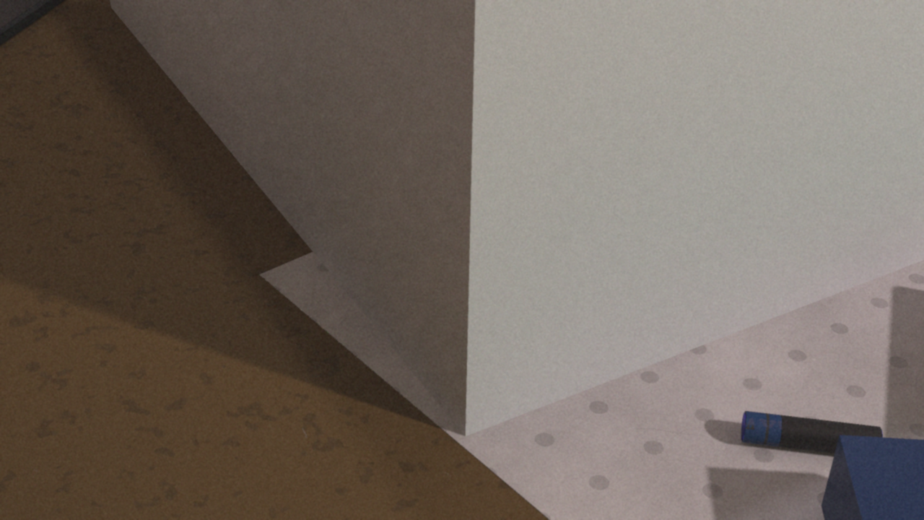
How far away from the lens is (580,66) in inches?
13.83

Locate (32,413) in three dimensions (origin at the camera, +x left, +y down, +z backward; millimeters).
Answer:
(145, 52, -416)

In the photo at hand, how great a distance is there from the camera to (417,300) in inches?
16.28

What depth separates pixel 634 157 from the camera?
382 mm

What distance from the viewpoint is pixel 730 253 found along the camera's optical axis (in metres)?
0.432

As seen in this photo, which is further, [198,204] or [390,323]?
[198,204]

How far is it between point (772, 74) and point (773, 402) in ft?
0.373

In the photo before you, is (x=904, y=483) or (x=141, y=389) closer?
(x=904, y=483)

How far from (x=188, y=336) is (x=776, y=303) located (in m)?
0.219

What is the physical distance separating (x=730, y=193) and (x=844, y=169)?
54 millimetres

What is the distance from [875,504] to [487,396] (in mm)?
125

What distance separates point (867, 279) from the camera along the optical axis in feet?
1.591

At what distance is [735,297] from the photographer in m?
0.446

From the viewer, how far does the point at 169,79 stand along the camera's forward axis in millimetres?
622

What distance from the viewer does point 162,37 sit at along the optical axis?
612 millimetres

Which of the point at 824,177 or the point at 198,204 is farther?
the point at 198,204

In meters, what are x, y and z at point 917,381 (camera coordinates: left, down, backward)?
(-0.162, 0.043, -0.436)

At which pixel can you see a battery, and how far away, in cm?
(799, 431), 40.0 cm
